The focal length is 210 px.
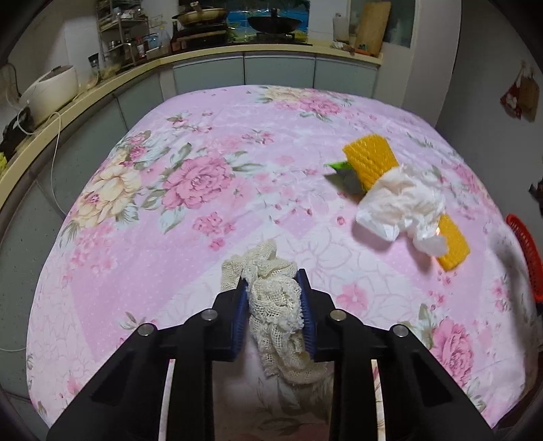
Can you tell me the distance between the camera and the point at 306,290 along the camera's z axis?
0.317 ft

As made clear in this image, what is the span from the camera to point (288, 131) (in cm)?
26.5

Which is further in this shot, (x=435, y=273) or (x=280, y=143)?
(x=280, y=143)

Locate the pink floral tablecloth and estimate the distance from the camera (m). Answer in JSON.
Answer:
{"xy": [153, 244], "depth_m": 0.155}

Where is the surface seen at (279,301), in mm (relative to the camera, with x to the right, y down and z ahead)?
(4, 36, 96)

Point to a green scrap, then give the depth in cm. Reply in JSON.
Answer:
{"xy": [339, 165], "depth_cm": 18.8}

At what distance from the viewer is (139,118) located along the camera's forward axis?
2.128ft

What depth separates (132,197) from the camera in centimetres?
18.8

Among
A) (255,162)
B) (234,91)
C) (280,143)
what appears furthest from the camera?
(234,91)

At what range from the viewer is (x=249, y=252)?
0.432ft

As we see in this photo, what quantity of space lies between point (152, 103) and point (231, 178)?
2.977ft

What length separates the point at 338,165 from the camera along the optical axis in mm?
189

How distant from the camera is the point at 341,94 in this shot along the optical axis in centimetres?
38.3

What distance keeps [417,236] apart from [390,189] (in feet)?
0.15

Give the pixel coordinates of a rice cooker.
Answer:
(51, 88)

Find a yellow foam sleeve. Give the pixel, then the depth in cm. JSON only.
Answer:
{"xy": [372, 159], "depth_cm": 16.0}

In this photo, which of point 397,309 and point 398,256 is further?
point 398,256

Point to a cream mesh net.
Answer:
(272, 299)

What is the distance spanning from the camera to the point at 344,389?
0.04m

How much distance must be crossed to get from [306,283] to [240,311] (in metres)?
0.04

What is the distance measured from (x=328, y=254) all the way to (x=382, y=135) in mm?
253

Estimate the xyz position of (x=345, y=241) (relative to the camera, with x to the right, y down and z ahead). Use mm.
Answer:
(60, 12, 160)
